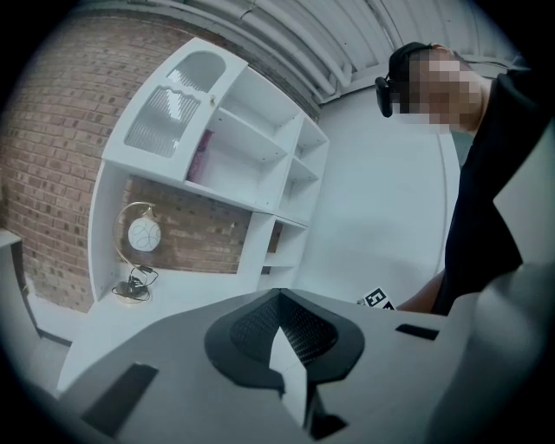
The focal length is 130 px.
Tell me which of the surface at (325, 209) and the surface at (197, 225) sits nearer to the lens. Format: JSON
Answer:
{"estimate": "surface at (197, 225)"}
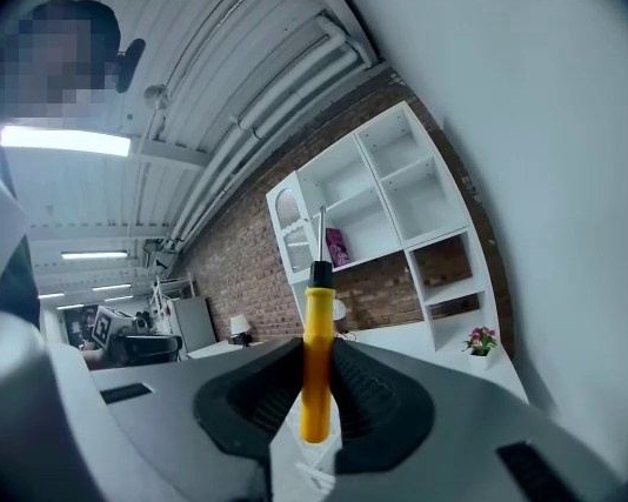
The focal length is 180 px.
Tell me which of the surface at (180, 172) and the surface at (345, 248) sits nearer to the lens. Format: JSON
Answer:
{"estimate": "surface at (345, 248)"}
